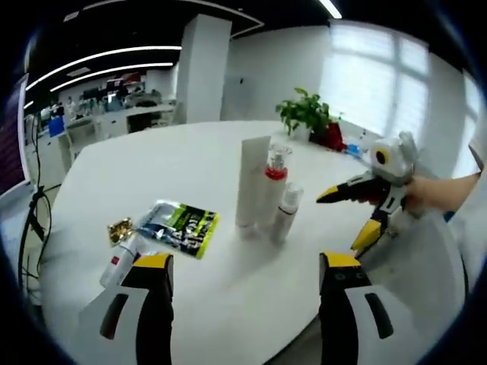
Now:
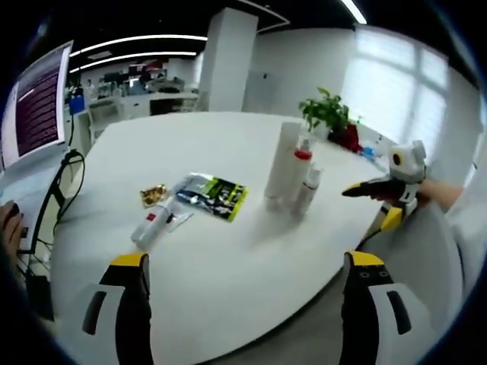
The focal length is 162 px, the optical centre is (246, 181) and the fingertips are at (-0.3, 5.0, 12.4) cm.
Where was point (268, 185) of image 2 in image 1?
[238, 212]
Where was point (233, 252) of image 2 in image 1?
[204, 294]
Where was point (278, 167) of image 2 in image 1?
[246, 192]
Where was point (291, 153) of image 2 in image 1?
[261, 174]
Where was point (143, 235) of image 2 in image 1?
[108, 281]
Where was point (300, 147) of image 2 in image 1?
[271, 164]
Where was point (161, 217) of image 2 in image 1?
[125, 259]
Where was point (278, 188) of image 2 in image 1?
[250, 214]
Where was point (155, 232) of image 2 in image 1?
[122, 275]
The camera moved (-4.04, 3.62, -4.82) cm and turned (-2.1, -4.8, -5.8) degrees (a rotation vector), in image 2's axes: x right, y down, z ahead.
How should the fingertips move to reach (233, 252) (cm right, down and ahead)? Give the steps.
In image 1: (204, 294)
Lens distortion: too large to triangulate
Depth by eye: about 24.9 cm
Right of the camera: about -2.3 cm
Down from the camera: about 11.8 cm
From the fingertips = (right, down, depth) - fingertips = (-2.3, 11.8, 24.9) - (-0.3, 5.0, 12.4) = (-2.0, 6.8, 12.5) cm
Between the fingers? no
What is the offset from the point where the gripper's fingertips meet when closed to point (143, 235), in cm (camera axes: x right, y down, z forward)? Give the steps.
In image 1: (108, 281)
Lens distortion: too large to triangulate
Depth by eye: about 20.9 cm
Right of the camera: about -16.5 cm
Down from the camera: about 8.6 cm
From the fingertips = (right, down, depth) - fingertips = (-16.5, 8.6, 20.9) - (-0.3, 5.0, 12.4) = (-16.2, 3.6, 8.5) cm
Between the fingers? no
